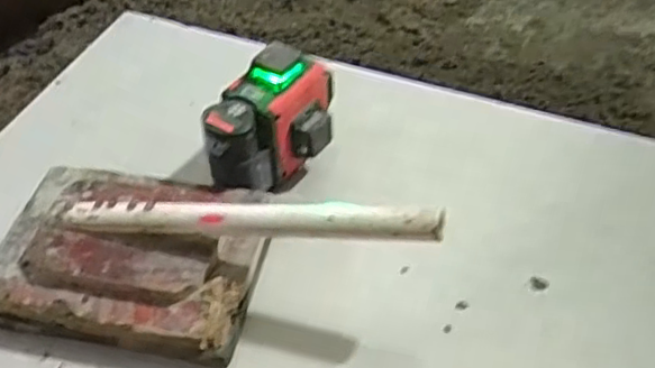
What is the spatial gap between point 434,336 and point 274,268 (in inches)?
6.10

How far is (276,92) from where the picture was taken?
653mm

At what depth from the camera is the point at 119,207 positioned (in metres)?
0.60

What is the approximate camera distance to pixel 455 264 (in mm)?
643

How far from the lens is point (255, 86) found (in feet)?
2.14

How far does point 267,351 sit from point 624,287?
0.32 metres

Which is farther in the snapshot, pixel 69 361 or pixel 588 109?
pixel 588 109

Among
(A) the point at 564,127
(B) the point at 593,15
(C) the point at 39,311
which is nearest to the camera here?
(C) the point at 39,311

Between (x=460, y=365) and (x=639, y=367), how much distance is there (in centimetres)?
14.5

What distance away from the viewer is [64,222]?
24.05 inches

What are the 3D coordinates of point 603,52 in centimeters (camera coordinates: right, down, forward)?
(36.6, -17.5, 96.0)

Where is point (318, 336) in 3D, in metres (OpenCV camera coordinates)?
(-0.007, 0.126, 0.598)

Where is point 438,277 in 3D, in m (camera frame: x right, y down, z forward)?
(0.098, 0.082, 0.636)

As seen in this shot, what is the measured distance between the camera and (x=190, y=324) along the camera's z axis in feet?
1.87

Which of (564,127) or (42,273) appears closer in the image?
(42,273)

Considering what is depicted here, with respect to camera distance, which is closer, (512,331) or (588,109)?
(512,331)

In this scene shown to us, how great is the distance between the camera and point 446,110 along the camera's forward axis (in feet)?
2.40

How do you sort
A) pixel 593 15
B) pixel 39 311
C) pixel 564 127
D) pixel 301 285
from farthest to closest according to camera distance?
pixel 593 15 > pixel 564 127 > pixel 301 285 > pixel 39 311

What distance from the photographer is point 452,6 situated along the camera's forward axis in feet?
3.42

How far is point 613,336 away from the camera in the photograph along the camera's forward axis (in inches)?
23.71

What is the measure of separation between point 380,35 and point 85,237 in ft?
1.46

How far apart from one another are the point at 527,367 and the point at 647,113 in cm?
32.5

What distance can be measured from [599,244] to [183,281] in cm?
38.1
